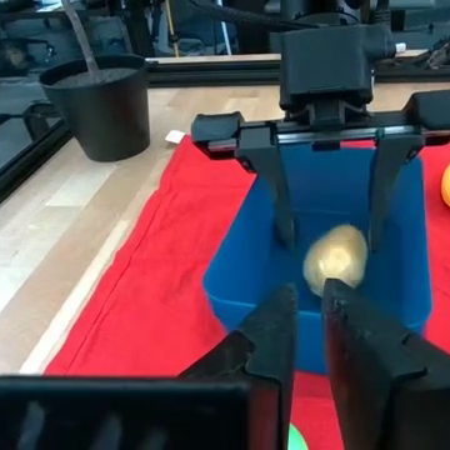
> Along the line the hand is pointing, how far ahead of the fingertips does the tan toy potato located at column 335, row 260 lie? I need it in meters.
0.147 meters
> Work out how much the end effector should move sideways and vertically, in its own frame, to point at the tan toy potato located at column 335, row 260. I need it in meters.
0.030 meters right and 0.055 meters down
